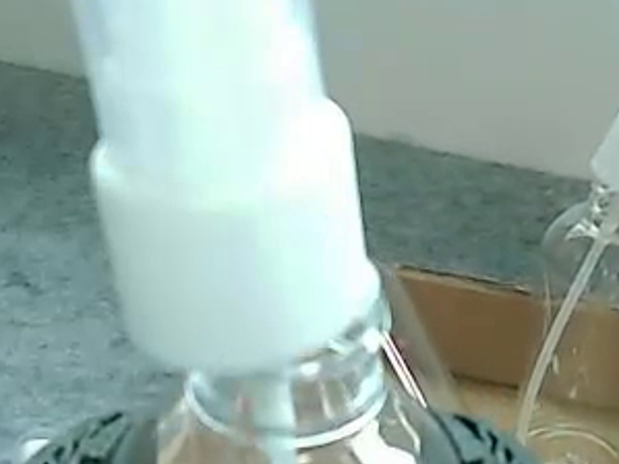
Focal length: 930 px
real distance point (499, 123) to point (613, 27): 3 inches.
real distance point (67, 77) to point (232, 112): 21 inches.
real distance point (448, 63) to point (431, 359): 8 inches.
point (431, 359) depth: 13 inches.
